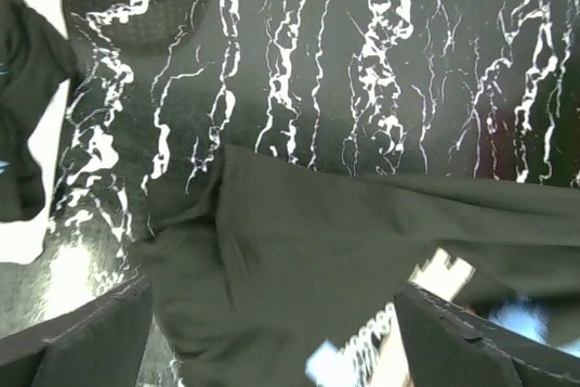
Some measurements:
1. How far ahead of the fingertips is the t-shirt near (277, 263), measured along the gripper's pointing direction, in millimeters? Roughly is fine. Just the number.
155
